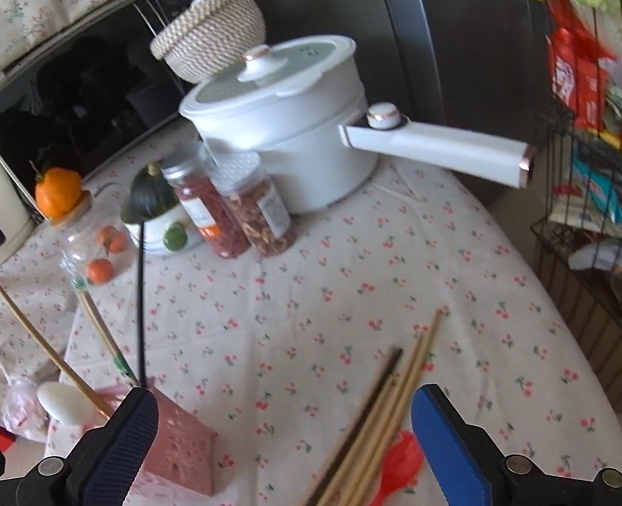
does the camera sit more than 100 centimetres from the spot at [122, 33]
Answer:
no
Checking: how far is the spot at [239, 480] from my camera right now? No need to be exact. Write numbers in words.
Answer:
twenty-six centimetres
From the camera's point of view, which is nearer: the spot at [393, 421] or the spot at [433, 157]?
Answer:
the spot at [393, 421]
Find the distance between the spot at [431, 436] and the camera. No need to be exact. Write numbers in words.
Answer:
nine centimetres
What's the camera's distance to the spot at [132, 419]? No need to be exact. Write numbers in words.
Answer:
eight centimetres
